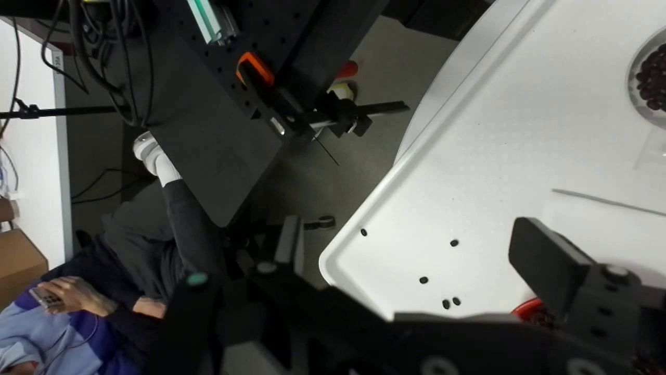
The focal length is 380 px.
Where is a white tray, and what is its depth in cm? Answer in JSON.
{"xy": [537, 129], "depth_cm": 40.3}
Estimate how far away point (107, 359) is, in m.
1.404
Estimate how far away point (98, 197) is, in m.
2.531
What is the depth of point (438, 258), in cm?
50.6
